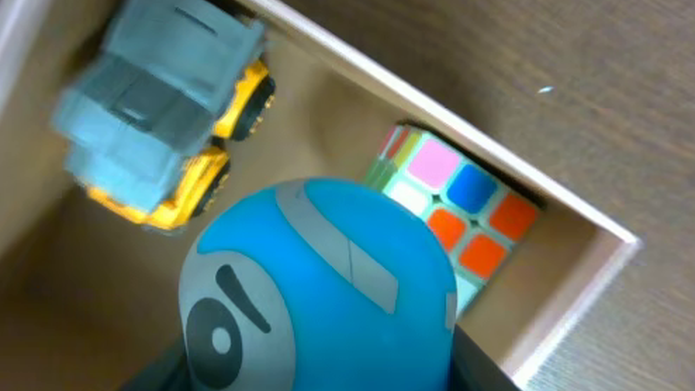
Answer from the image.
* **farther target (the point at column 256, row 273, the point at column 404, row 75):** The point at column 404, row 75
* **farther target (the point at column 168, row 253, the point at column 186, row 35):** The point at column 168, row 253
* **farther target (the point at column 398, row 11, the point at column 470, row 370):** The point at column 398, row 11
